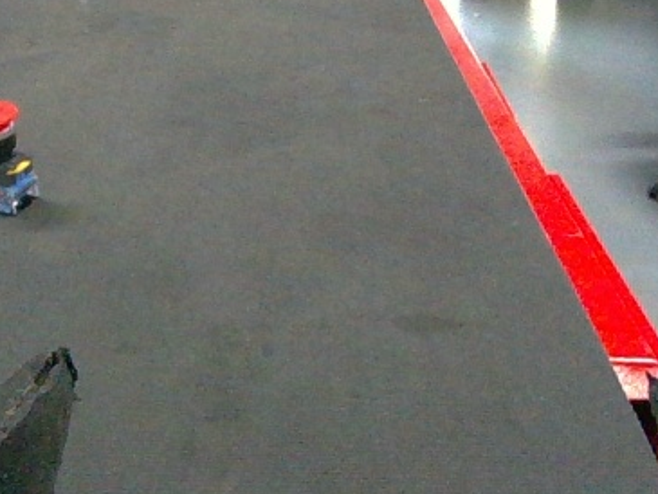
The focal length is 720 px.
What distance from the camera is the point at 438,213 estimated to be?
0.559 metres

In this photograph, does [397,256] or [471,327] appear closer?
[471,327]

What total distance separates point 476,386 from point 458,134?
0.334 metres

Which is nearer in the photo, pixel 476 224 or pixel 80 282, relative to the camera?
pixel 80 282

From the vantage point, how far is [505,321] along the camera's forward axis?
0.451m

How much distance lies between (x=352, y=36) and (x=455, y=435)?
640mm

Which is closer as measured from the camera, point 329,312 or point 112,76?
point 329,312

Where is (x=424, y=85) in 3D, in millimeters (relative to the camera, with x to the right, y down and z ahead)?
(102, -175, 780)

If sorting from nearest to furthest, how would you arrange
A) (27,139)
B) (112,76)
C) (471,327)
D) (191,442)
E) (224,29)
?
(191,442) → (471,327) → (27,139) → (112,76) → (224,29)

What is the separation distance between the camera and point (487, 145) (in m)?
0.664

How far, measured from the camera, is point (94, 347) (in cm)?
41.6

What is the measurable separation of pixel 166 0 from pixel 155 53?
21.8 centimetres

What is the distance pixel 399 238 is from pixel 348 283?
0.068m

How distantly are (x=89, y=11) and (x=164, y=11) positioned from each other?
10.6 centimetres

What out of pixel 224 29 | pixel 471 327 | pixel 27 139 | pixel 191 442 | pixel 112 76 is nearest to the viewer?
pixel 191 442

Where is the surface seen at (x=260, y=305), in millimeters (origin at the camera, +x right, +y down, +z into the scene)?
(-43, 37, 454)

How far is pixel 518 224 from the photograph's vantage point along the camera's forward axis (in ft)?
1.801

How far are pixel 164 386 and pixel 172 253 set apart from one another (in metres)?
0.128

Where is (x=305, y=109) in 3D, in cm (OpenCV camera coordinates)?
(-2.4, -13.8, 71.8)

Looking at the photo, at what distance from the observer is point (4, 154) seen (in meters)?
0.507

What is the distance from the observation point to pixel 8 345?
414 mm

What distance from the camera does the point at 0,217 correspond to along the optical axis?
1.721 feet

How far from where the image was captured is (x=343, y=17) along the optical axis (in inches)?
38.25
